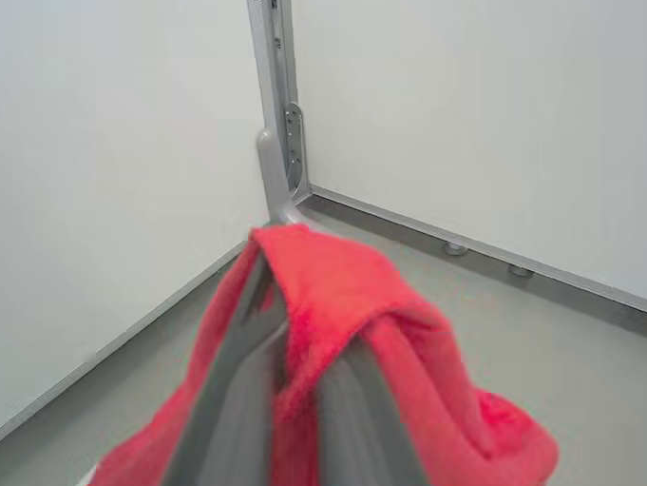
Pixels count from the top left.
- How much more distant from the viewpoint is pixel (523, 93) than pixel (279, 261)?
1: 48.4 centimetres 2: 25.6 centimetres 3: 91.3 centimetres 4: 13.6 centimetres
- 1
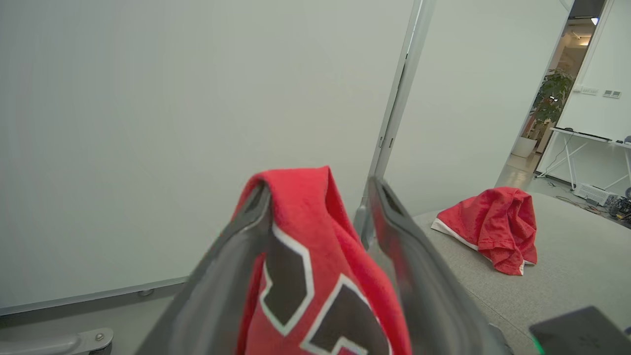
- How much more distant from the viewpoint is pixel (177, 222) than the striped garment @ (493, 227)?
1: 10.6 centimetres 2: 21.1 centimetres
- 1
